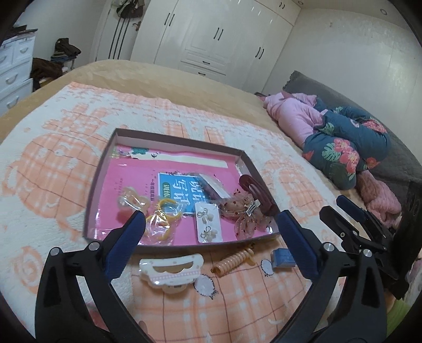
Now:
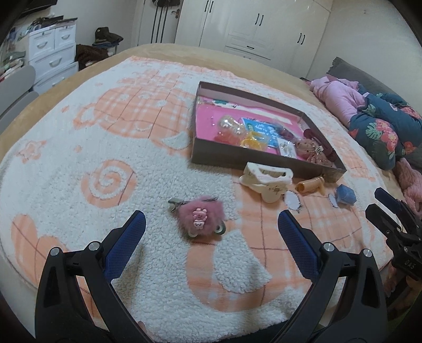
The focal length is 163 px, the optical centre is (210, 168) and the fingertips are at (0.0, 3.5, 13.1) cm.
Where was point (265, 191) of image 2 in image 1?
[164, 287]
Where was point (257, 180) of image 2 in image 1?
[150, 281]
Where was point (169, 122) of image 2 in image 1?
[75, 193]
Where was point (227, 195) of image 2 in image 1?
[124, 291]
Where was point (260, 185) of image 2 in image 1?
[157, 285]
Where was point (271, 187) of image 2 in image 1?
[169, 285]
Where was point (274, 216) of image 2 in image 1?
[179, 308]
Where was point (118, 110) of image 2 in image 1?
[35, 174]
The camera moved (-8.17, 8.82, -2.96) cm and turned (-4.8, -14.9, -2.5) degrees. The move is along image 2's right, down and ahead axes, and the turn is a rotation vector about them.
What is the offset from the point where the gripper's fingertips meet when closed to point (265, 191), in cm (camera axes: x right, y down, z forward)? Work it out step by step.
In image 1: (164, 287)
Lens distortion: too large to triangulate
Depth by eye: about 18.2 cm
Right of the camera: about 6.4 cm
Down from the camera: about 2.8 cm
From the fingertips = (right, down, depth) - fingertips = (6.4, 2.8, 18.2) - (0.0, 3.5, 13.1) = (6.4, -0.7, 5.1) cm
Would the fingertips close on that exact spot? no
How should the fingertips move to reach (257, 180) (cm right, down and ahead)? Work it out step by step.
In image 1: (150, 281)
Lens distortion: too large to triangulate
Depth by eye: about 17.8 cm
Right of the camera = (x - centre x) * depth / focal length = (257 - 210) * 17.8 / 163 = 5.1 cm
Down from the camera = (y - centre y) * depth / focal length = (180 - 168) * 17.8 / 163 = 1.3 cm
From the fingertips = (right, down, depth) - fingertips = (5.1, 1.3, 17.8) - (0.0, 3.5, 13.1) = (5.1, -2.2, 4.7) cm
Would the fingertips close on that exact spot? no
